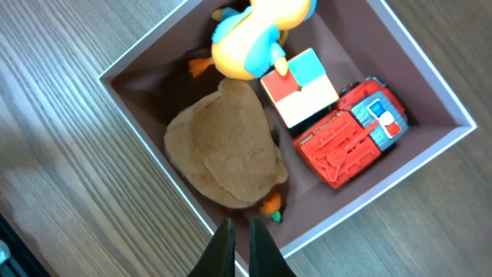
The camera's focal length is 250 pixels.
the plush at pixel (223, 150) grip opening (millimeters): 80
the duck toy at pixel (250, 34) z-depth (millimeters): 191
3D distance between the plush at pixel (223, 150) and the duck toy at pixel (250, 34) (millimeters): 92
